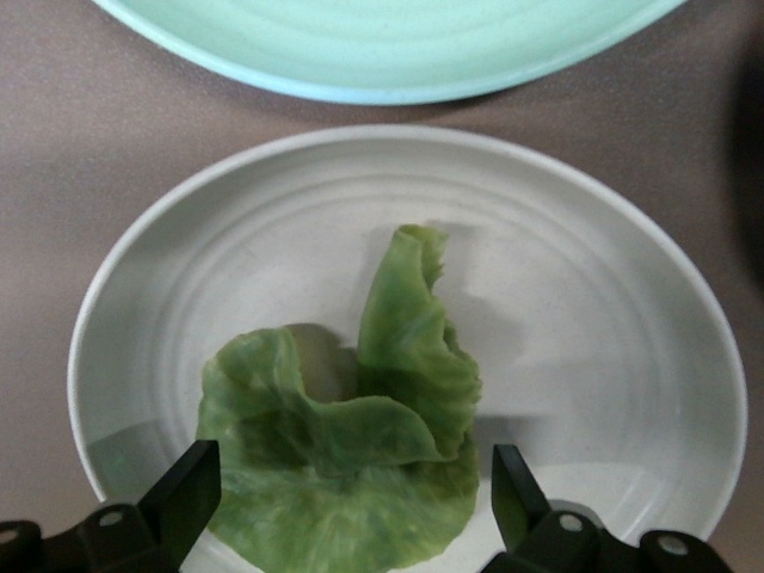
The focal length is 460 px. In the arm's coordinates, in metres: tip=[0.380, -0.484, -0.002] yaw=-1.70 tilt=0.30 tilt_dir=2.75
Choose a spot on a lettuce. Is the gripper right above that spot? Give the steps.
Lettuce: at (346, 466)
Spot straight below the gripper: (356, 466)
Error right in the picture ≈ 0.000 m
Error up in the picture ≈ 0.013 m
Picture right, in the arm's axes = (cos(yaw), sin(yaw)) = (cos(-1.70), sin(-1.70)) = (-0.129, -0.992)
Picture up, in the arm's axes = (-sin(yaw), cos(yaw)) = (0.992, -0.129)
Move = error right × picture right + error up × picture up = 0.000 × (-0.129, -0.992) + 0.013 × (0.992, -0.129) = (0.013, -0.002) m
Goal = tip + move = (0.380, -0.484) + (0.013, -0.002) = (0.393, -0.486) m
Length of the move = √(0.013² + (-0.002)²) = 0.013 m
Lined up (within 0.02 m)? 0.013 < 0.02, so yes
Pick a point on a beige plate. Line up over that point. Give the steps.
Beige plate: at (573, 312)
Spot straight below the gripper: (356, 466)
Error right in the picture ≈ 0.065 m
Error up in the picture ≈ 0.064 m
Picture right, in the arm's axes = (cos(yaw), sin(yaw)) = (cos(-1.70), sin(-1.70)) = (-0.129, -0.992)
Picture up, in the arm's axes = (-sin(yaw), cos(yaw)) = (0.992, -0.129)
Move = error right × picture right + error up × picture up = 0.065 × (-0.129, -0.992) + 0.064 × (0.992, -0.129) = (0.055, -0.073) m
Goal = tip + move = (0.380, -0.484) + (0.055, -0.073) = (0.435, -0.557) m
Length of the move = √(0.055² + (-0.073)²) = 0.091 m
Lined up before moving (within 0.02 m)? 0.091 ≥ 0.02, so no
